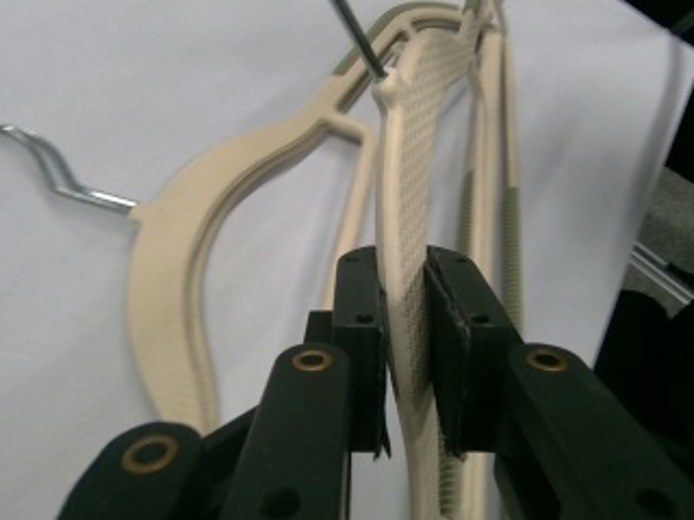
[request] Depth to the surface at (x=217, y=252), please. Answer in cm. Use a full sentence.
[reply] The camera depth at the surface at (x=217, y=252) is 17.2 cm.
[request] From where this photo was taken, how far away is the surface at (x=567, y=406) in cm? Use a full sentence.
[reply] The camera's distance to the surface at (x=567, y=406) comes out to 6.1 cm.
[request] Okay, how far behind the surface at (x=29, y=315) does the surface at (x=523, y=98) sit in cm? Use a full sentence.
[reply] The additional distance from the camera to the surface at (x=523, y=98), beyond the surface at (x=29, y=315), is 12.9 cm.
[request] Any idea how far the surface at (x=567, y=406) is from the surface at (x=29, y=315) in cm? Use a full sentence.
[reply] A straight line from the surface at (x=567, y=406) to the surface at (x=29, y=315) would be 15.1 cm long.
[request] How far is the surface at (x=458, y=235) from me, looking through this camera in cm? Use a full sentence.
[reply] The camera depth at the surface at (x=458, y=235) is 20.9 cm.
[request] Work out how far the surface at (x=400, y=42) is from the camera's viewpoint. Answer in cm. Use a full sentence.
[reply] Along the camera's viewing axis, the surface at (x=400, y=42) is 26.3 cm out.
